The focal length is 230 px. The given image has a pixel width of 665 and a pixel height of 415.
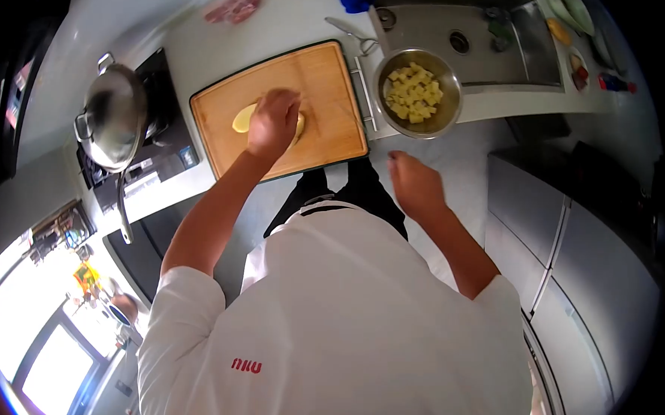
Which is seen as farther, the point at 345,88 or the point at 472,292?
the point at 345,88

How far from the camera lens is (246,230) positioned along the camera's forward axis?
5.006 ft

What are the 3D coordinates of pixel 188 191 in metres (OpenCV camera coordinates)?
(-0.509, -0.059, 0.701)

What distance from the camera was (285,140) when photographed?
1.296ft

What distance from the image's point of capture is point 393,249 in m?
0.301

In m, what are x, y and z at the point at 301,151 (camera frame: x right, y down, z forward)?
(-0.079, -0.145, 0.576)

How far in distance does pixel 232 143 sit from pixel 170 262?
384 millimetres

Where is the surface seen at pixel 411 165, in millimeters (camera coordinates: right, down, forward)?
(134, -71, 370)

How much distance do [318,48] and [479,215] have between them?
4.785 ft

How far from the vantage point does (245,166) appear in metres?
0.386

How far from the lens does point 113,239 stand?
0.835 m

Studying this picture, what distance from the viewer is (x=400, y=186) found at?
15.09 inches

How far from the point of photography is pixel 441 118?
53.5cm

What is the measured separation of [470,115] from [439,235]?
397 millimetres

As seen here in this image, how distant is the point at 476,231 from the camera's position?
4.737 ft

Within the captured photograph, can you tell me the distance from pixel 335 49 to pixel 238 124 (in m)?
0.305

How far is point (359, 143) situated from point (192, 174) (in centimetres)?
58.9

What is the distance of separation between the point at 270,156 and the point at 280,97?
0.109 metres

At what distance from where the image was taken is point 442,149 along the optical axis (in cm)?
120.4
